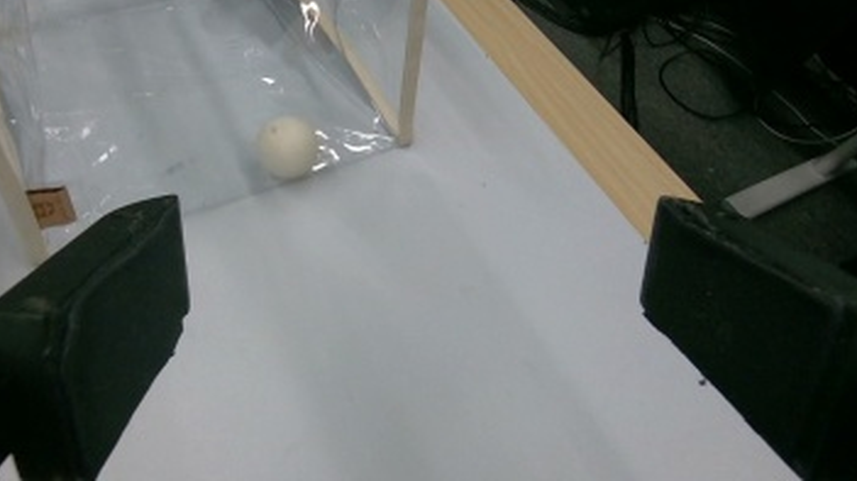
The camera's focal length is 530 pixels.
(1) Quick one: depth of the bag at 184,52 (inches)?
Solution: Relative to the camera, the bag at 184,52 sits at a depth of 16.0 in.
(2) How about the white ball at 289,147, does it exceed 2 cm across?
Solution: yes
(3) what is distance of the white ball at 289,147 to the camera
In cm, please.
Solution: The z-distance from the camera to the white ball at 289,147 is 33.3 cm.
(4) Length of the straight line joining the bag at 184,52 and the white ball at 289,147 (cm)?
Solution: The straight-line distance between the bag at 184,52 and the white ball at 289,147 is 14.0 cm.
